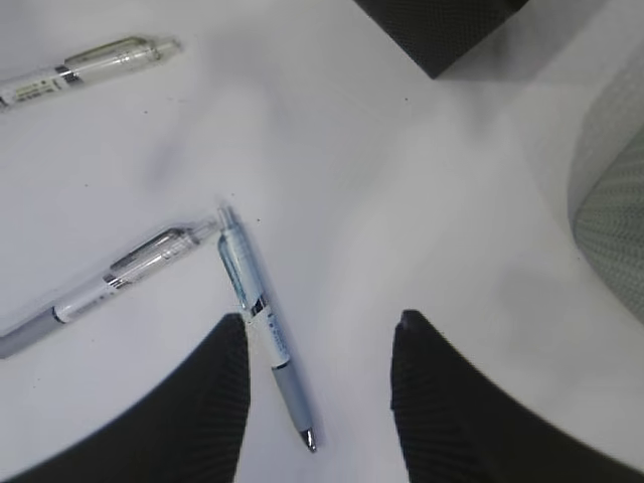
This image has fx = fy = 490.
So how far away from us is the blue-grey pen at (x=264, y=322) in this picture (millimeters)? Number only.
275
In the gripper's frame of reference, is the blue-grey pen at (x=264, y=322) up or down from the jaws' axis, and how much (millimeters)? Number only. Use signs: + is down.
91
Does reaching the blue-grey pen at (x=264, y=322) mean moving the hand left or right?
left
